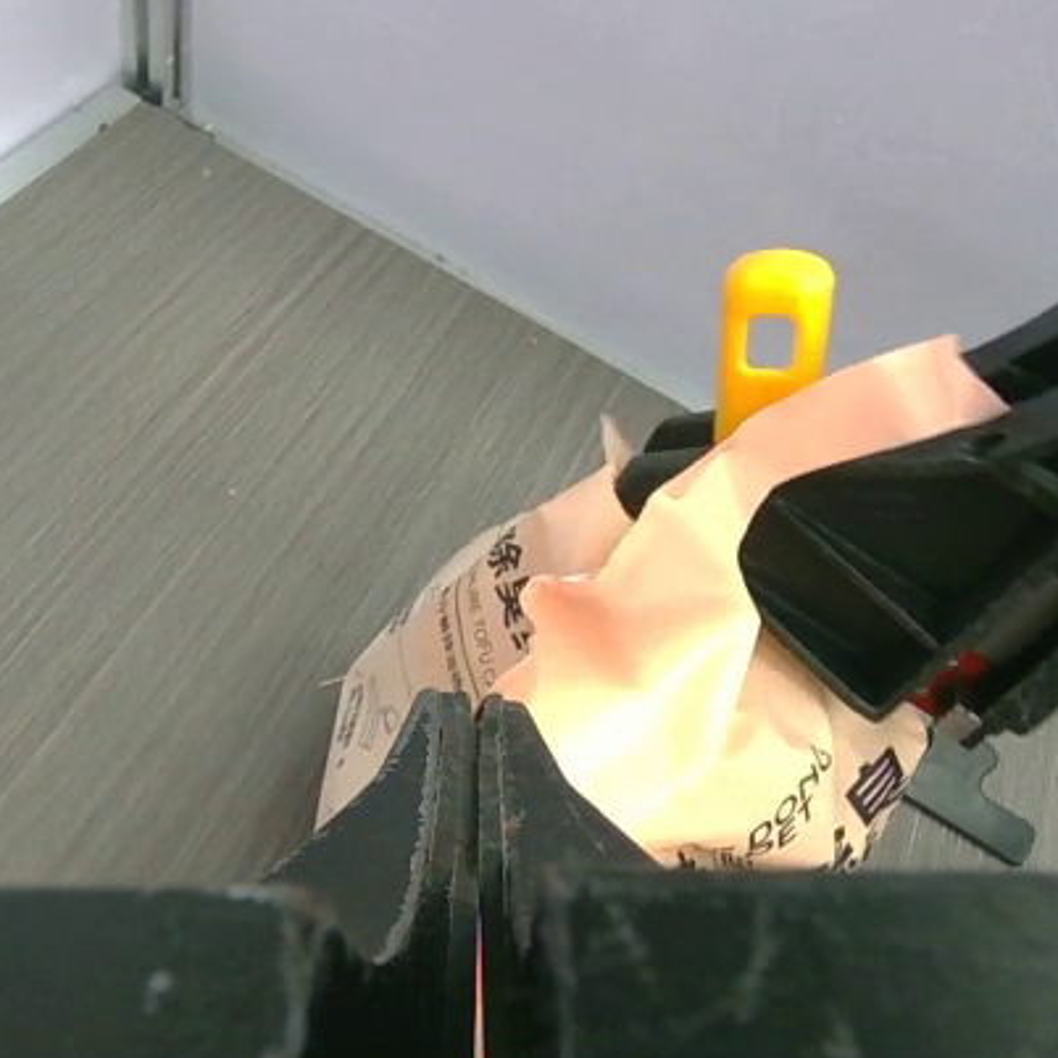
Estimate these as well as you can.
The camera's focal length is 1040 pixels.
The yellow scoop is approximately 23 mm in width.
The longest visible dimension of the yellow scoop is 33 mm.
